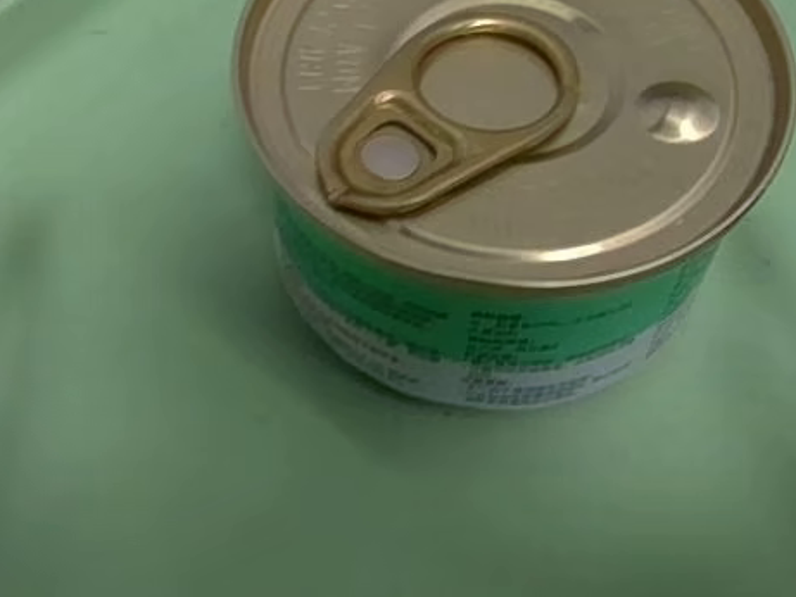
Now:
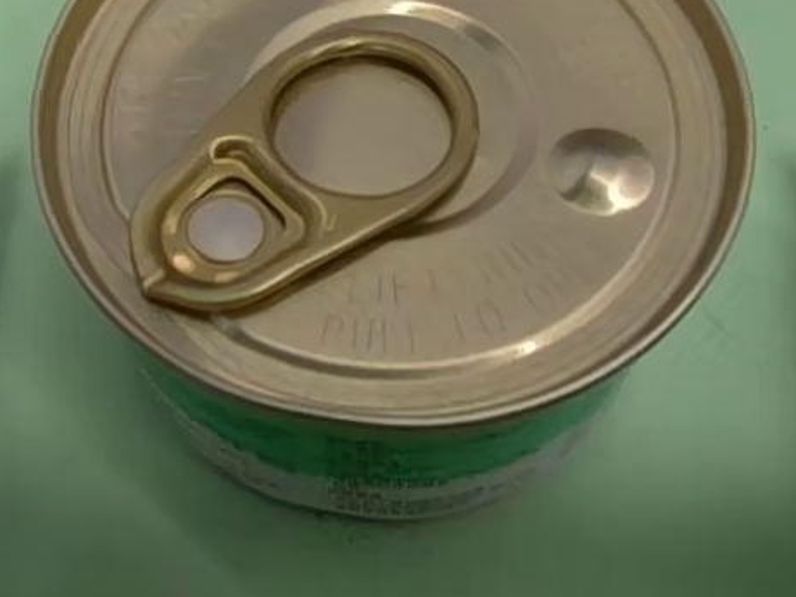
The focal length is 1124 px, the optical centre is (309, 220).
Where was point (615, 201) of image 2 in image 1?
[689, 133]
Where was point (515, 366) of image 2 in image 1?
[621, 250]
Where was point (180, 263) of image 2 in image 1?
[357, 181]
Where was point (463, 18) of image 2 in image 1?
[561, 4]
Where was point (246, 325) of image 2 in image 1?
[410, 224]
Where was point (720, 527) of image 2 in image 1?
[777, 419]
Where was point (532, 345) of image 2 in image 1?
[633, 236]
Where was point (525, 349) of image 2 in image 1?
[628, 238]
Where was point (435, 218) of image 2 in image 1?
[551, 148]
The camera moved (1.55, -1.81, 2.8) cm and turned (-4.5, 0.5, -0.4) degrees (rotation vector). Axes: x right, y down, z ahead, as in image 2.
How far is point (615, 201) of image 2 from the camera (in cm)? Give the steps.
Match in image 1: (689, 133)
Lens distortion: small
Corrected for the turn = (689, 133) rotated by (4.5, -0.5, 0.4) degrees = (682, 47)
Disparity in y = 47 - 201 = -154 px
Pixels from centre = 47 - 220 = -173 px
Depth = (focal length · move down - pixels from centre · move ahead) / disparity = (1124 · (-1.81) - (-173) · 2.8) / (-154) = (-2034.44 - (-484.4)) / (-154) = -1550.04 / (-154) = 10.1 cm
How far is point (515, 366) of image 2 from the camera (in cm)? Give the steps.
Match in image 1: (621, 250)
Lens distortion: small
Corrected for the turn = (621, 250) rotated by (4.5, -0.5, 0.4) degrees = (611, 164)
Disparity in y = 164 - 366 = -202 px
Pixels from centre = 164 - 220 = -56 px
Depth = (focal length · move down - pixels from centre · move ahead) / disparity = (1124 · (-1.81) - (-56) · 2.8) / (-202) = (-2034.44 - (-156.8)) / (-202) = -1877.64 / (-202) = 9.3 cm
